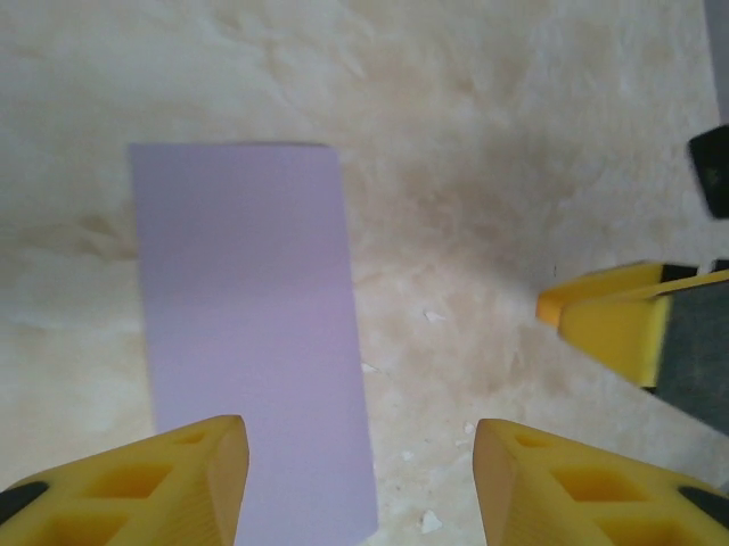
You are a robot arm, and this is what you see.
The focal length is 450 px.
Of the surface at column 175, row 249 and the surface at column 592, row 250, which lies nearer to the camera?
surface at column 175, row 249
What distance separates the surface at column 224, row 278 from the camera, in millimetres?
203
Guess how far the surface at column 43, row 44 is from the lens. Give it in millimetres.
175
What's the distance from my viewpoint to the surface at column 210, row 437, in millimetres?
80
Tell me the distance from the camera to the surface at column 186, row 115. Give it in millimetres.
200
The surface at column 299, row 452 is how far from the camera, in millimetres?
215
